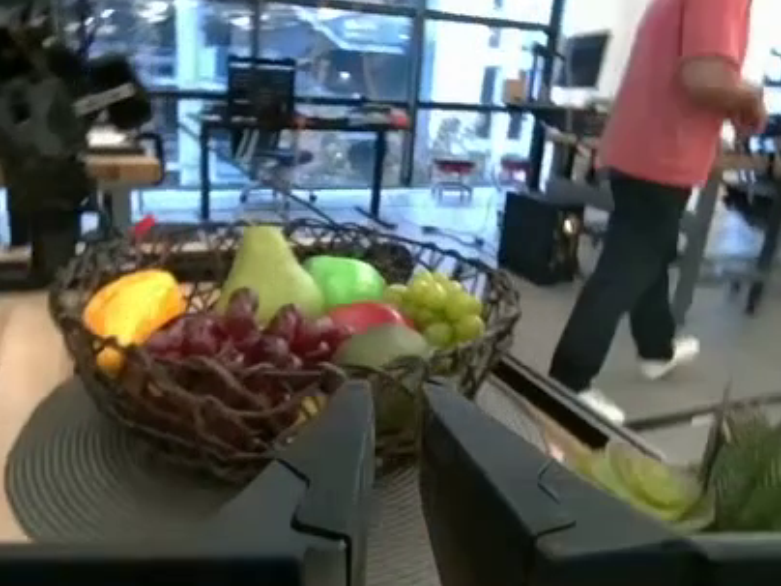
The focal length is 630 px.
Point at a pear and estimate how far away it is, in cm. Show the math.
Position in the image: (267, 271)
Edges: (233, 265), (319, 288)
Size in the image = √((319 - 233)² + (288 - 265)²) = 89 px
True size ≈ 6.5 cm
Distance from the camera = focal length · true size / size in the image = 630 · 6.5 / 89 = 46.0 cm
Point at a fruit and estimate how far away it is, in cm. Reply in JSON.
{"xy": [387, 343], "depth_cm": 34.8}
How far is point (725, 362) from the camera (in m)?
2.711
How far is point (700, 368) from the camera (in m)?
2.633
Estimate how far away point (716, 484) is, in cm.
27.8
